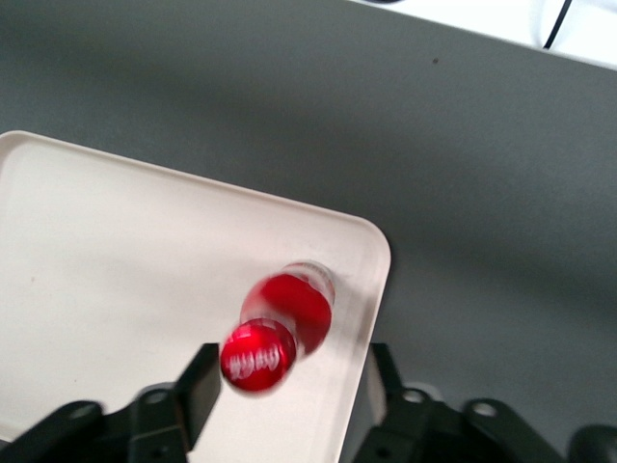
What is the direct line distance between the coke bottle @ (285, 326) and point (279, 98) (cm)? about 24.3 cm
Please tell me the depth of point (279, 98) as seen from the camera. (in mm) about 334 mm
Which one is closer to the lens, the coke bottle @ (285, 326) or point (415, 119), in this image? the coke bottle @ (285, 326)
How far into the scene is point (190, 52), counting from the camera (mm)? about 341 mm
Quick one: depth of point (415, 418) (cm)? about 9.2 cm
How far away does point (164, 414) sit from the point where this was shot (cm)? about 9.6 cm
